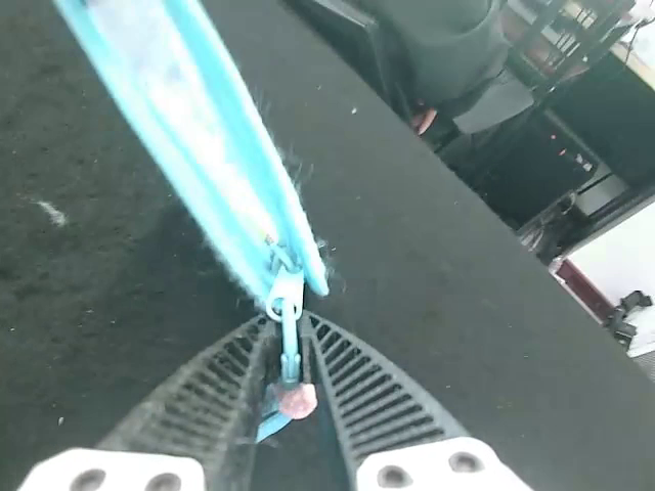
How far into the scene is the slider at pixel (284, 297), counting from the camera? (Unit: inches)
roughly 5.4 in
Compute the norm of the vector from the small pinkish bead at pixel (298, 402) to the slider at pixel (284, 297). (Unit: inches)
roughly 1.2 in
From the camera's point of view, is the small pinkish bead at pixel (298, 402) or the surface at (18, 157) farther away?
the surface at (18, 157)
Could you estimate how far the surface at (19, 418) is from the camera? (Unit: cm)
roughly 21.4 cm
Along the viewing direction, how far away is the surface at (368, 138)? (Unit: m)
roughly 0.409 m
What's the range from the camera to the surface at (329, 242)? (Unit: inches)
roughly 13.2 in
